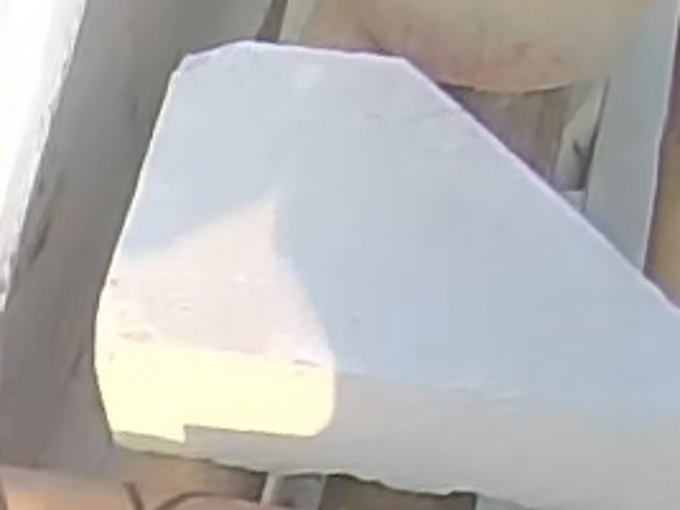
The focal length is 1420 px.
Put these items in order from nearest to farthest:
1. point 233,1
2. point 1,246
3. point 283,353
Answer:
point 283,353 → point 1,246 → point 233,1

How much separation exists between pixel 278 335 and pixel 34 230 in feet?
0.735

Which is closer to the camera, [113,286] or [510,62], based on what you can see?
[113,286]

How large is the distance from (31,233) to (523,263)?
0.962ft

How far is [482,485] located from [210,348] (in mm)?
157

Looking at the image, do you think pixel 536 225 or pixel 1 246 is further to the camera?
pixel 1 246

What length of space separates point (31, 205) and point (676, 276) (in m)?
0.369

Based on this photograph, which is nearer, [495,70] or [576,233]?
[576,233]

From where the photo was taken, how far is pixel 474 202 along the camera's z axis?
0.684 meters

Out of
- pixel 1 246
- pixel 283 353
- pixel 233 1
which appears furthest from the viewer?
pixel 233 1

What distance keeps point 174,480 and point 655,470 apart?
227 mm

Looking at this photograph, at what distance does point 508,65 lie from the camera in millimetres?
858

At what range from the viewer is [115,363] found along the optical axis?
2.113ft

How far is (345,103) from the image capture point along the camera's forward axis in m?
0.729

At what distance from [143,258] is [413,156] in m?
0.145

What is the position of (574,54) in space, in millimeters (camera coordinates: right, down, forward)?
(143, -122, 879)

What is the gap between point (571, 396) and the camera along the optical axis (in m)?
0.662

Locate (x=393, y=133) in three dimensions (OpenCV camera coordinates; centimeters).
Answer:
(2.7, -6.1, 71.6)

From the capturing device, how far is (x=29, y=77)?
795 mm

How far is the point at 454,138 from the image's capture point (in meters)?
0.709

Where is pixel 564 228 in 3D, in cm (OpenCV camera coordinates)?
(10.3, -1.2, 65.8)

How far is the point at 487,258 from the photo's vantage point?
675 mm

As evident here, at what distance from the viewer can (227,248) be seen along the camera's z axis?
666 millimetres
